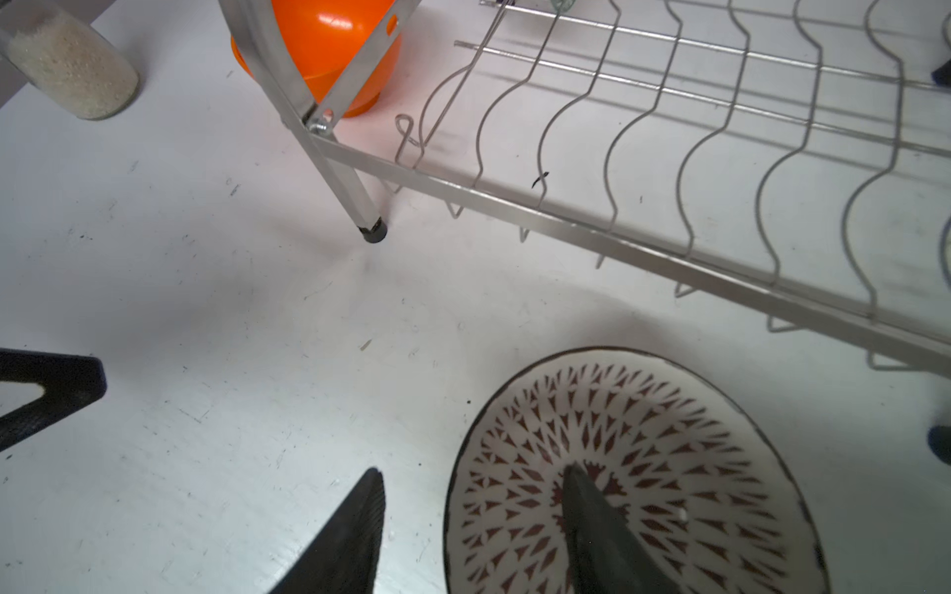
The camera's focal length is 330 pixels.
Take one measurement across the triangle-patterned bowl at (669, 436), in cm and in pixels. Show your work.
Actual span ≈ 10.8 cm
Edge pixels: (452, 470), (787, 470)
Span in the image = 787 − 452 = 335 px
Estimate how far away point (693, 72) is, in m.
0.227
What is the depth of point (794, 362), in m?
0.169
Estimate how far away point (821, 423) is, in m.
0.160
